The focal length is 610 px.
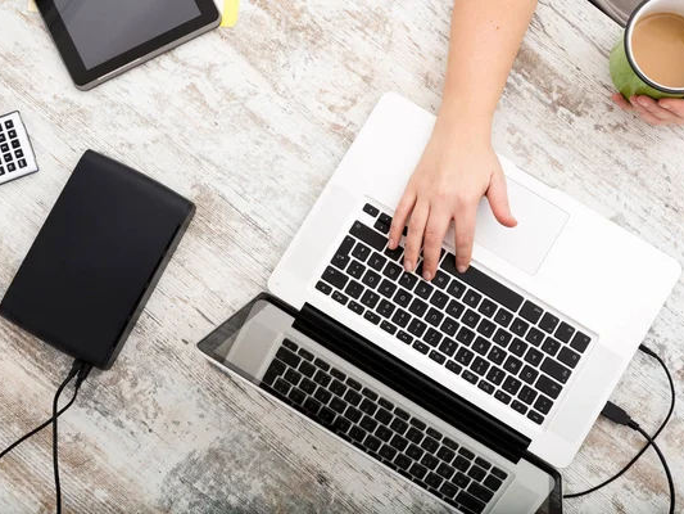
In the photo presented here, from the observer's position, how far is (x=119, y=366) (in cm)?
72

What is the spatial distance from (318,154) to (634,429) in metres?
0.49

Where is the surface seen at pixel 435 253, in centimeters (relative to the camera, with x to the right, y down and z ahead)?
(10, 0, 67)

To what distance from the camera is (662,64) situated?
2.16 ft

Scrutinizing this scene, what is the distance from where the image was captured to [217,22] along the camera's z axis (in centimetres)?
72

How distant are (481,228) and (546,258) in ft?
0.26

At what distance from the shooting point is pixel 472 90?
681 millimetres

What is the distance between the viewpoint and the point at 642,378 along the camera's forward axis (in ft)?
2.34

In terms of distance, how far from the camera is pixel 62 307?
0.68 m

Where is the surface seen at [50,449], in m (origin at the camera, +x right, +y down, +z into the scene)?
(-0.34, 0.22, 0.72)

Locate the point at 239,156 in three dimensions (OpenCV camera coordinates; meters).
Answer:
(-0.12, -0.12, 0.73)

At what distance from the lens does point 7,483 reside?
2.34ft

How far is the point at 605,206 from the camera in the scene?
720 millimetres

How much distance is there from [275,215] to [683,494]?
58 cm

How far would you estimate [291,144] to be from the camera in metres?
0.73

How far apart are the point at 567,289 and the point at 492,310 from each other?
0.28 feet

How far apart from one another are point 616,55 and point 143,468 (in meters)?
0.71

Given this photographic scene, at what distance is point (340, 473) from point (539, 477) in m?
0.22
